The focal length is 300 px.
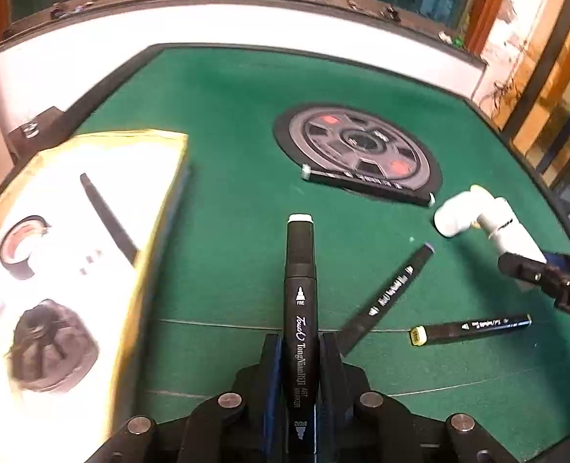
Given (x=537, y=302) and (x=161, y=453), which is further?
(x=537, y=302)

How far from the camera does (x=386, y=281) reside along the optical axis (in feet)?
0.755

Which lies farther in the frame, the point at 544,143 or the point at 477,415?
the point at 544,143

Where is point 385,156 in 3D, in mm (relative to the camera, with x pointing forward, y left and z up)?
(359, -126, 97)

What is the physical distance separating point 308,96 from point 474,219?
319 millimetres

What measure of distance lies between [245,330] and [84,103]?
1.459 ft

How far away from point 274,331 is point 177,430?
0.125 meters

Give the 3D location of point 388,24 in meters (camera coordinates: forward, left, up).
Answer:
(1.078, -0.451, 0.971)

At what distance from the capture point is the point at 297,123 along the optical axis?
37.9 centimetres

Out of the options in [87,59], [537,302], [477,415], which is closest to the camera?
[477,415]

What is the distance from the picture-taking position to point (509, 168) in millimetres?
454

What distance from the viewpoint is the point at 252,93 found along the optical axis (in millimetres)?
434

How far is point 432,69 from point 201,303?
5.169 ft

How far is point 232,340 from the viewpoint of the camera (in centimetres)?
18.0

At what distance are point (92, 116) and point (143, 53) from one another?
12.99 inches

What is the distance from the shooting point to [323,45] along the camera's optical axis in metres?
1.179

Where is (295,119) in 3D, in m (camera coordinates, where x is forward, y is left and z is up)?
(0.386, -0.013, 0.152)

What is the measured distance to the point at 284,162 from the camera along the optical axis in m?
0.316

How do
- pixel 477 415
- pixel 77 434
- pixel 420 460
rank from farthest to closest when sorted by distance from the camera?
pixel 477 415
pixel 77 434
pixel 420 460

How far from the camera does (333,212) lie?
274 mm

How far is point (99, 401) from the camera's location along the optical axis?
133 millimetres

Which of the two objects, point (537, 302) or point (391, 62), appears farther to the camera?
point (391, 62)
